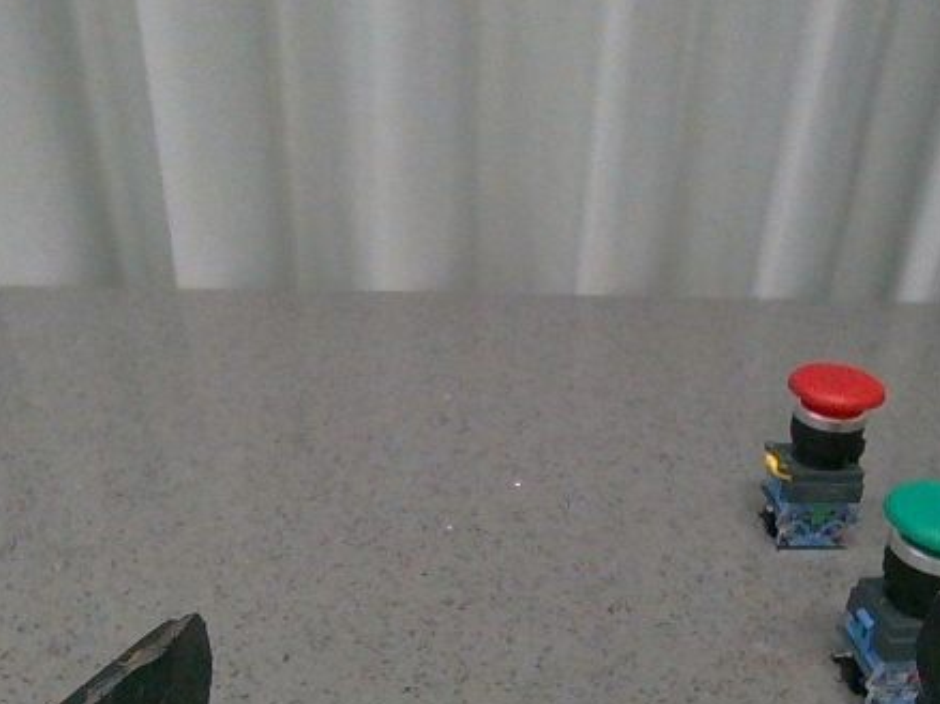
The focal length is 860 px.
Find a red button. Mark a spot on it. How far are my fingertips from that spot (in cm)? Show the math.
Where the fingertips would meet: pixel (544, 635), depth ≈ 10.2 cm
Red button: pixel (836, 390), depth ≈ 34.7 cm
Ahead = object depth − fingertip depth = 34.7 − 10.2 = 24.5 cm
Right of the fingertips ≈ 14.0 cm
Down from the fingertips ≈ -4.8 cm
Total distance = √(ahead² + right² + down²) = √(24.5² + 14.0² + (-4.8)²) = 28.6 cm
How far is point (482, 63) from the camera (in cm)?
62.9
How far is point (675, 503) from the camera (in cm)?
41.3
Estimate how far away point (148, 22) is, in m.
0.59
